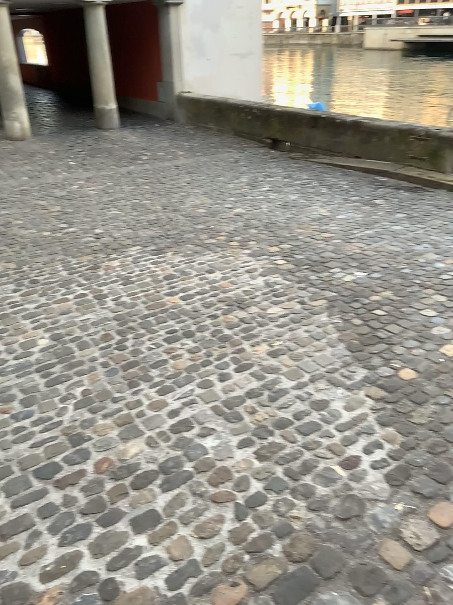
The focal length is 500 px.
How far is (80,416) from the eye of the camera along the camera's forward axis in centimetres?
226

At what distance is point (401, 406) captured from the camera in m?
2.32

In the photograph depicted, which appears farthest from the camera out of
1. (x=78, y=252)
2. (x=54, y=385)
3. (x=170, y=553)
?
(x=78, y=252)

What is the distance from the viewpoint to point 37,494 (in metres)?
1.87

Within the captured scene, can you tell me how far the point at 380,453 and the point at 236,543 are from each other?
72 cm

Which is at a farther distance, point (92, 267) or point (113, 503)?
point (92, 267)

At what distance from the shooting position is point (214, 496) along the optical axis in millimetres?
1852

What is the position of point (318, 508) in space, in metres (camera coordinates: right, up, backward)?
(0.33, -0.74, -1.80)

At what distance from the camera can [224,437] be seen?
7.01ft

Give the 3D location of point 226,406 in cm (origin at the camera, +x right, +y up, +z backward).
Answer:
(0, -49, -232)

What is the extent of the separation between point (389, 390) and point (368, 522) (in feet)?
2.71

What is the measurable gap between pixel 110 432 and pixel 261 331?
44.4 inches

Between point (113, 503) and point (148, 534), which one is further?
point (113, 503)

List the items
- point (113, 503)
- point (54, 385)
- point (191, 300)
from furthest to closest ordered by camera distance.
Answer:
point (191, 300), point (54, 385), point (113, 503)

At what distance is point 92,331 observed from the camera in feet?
9.63

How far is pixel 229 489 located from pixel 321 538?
1.23 feet

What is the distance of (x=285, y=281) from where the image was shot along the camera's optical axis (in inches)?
141

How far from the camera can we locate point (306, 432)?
2162mm

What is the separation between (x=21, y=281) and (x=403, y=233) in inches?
127

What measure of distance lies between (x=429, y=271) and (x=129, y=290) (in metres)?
2.19

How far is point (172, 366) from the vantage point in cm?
262

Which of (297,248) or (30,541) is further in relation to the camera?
(297,248)

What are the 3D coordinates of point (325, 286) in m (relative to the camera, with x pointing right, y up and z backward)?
(0.69, 0.10, -3.52)
